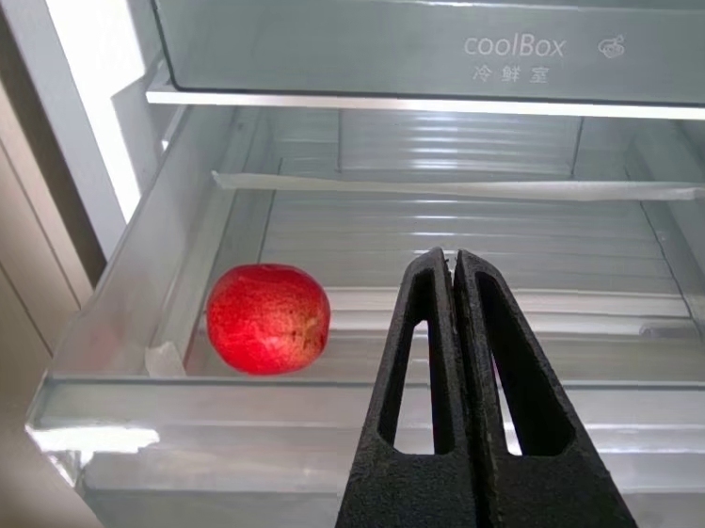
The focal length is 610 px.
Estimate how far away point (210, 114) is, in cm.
51.4
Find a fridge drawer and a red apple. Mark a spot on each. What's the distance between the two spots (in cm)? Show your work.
Fridge drawer: at (297, 439), depth: about 30.3 cm
Red apple: at (268, 318), depth: about 42.9 cm
Gap across the image: about 6.8 cm
Depth gap = 42.9 - 30.3 = 12.6 cm
Distance = sqrt(gap across the image^2 + depth gap^2) = sqrt(6.8^2 + 12.6^2) = 14.3 cm
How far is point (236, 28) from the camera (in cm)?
41.2
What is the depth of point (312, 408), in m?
0.294
